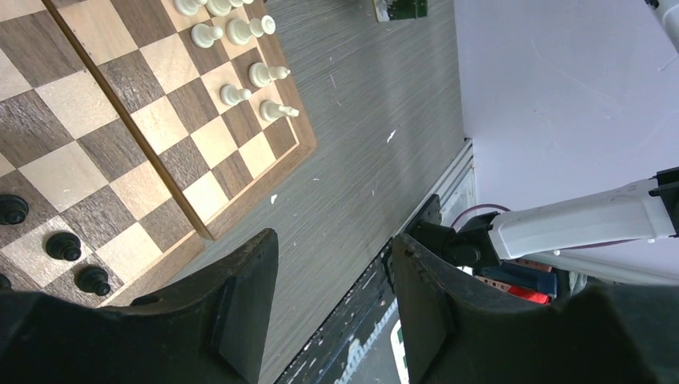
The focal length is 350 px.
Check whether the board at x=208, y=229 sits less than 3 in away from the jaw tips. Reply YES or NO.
NO
